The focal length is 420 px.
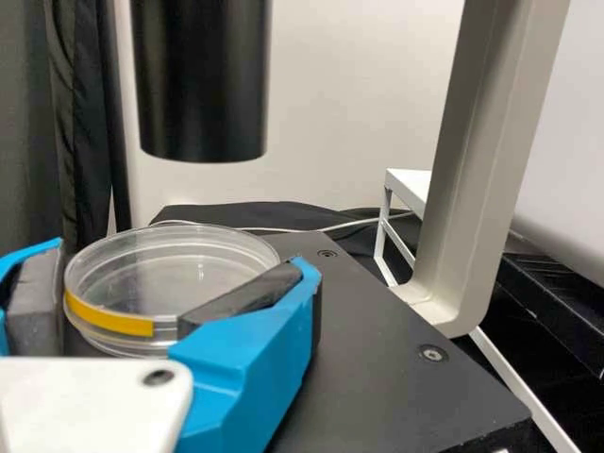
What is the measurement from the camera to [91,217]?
0.818 m

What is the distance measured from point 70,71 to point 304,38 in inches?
16.32

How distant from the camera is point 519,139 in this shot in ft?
0.632

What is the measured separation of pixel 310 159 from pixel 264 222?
0.172m

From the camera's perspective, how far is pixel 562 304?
276mm

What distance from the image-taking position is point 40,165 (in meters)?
0.730

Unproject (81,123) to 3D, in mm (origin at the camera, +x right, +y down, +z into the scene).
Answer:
(-382, -176, 752)

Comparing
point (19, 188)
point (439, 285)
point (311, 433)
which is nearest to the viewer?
point (311, 433)

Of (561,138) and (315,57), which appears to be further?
(315,57)

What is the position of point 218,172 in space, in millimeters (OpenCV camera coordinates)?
(-164, -105, 872)

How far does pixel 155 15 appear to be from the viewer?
118 millimetres

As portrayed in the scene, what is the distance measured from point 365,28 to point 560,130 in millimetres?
605

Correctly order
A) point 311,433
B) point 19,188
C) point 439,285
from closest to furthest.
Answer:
1. point 311,433
2. point 439,285
3. point 19,188

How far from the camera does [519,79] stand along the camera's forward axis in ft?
0.596

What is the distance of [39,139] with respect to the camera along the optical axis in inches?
28.28

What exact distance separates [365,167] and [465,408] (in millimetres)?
785

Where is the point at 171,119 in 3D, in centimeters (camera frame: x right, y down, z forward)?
(-3.9, -3.2, 12.9)

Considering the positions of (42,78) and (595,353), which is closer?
(595,353)

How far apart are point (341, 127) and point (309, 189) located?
143 mm

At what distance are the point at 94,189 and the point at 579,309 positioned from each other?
778 millimetres

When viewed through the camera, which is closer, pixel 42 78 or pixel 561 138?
pixel 561 138

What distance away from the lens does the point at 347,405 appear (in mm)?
145

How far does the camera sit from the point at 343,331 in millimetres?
185
